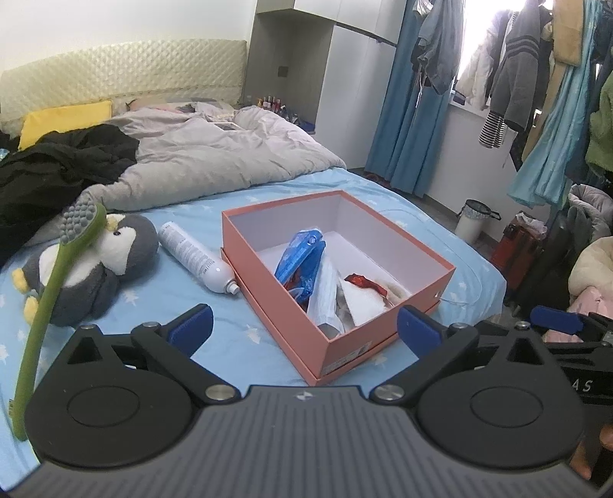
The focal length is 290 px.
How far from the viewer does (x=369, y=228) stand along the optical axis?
25.55 inches

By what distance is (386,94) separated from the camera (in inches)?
88.87

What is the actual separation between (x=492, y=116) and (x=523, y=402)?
5.940 ft

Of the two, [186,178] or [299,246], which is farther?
[186,178]

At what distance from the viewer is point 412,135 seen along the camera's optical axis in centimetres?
220.6

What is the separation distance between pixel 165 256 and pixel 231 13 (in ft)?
6.536

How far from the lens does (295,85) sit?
2078 millimetres

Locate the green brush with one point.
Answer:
(49, 291)

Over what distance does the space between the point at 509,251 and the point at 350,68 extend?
5.646 ft

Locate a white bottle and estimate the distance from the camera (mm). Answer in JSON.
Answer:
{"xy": [199, 258], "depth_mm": 520}

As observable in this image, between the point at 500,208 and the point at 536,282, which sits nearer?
the point at 536,282

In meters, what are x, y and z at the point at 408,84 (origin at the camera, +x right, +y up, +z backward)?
(0.877, 1.347, -2.097)

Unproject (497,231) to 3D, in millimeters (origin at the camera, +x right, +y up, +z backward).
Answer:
(1574, 80, -1999)

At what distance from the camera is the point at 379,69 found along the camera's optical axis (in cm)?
206.4

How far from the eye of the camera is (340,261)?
0.650 meters

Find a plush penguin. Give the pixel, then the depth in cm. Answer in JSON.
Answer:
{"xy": [92, 268], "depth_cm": 40.2}

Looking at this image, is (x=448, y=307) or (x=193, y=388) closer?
(x=193, y=388)

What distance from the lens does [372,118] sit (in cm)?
236.6

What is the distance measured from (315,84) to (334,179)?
50.24 inches

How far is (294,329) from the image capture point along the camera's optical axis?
384 millimetres
